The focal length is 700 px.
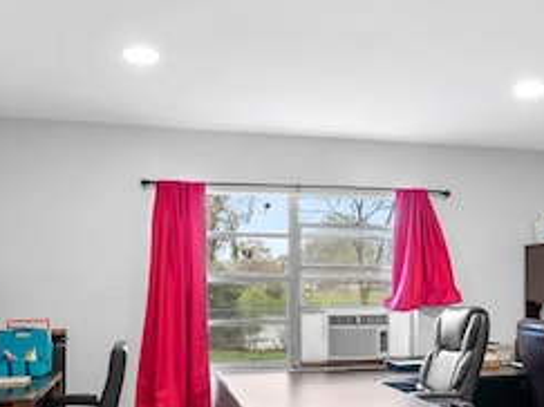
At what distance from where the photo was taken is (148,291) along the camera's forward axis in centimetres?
474

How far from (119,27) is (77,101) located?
4.25 ft

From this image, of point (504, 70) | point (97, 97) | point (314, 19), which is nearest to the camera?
point (314, 19)

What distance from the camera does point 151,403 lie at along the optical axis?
4606mm

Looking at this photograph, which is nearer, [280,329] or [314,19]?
[314,19]

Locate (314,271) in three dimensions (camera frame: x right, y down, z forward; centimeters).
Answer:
(33, 51, 512)

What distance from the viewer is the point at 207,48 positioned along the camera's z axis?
10.9 feet

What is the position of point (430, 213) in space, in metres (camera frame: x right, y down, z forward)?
(1.20, 0.08, 5.14)

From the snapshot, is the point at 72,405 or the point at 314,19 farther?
the point at 72,405

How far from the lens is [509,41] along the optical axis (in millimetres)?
3094

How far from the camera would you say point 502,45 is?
315cm

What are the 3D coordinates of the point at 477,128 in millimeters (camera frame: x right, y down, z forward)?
(1420, -504, 4729)

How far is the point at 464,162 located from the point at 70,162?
2842 millimetres

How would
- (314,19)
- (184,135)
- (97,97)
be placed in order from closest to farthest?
1. (314,19)
2. (97,97)
3. (184,135)

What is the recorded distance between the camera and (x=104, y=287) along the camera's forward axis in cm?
475

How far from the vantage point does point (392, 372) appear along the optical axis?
15.5ft

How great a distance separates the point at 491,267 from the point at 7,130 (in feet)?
11.6

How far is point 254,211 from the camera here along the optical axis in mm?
5097

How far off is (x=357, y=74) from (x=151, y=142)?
5.89 feet

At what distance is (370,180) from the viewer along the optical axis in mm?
5173

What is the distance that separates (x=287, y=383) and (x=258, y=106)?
5.43 ft

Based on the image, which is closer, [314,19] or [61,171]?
[314,19]

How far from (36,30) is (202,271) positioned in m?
2.03
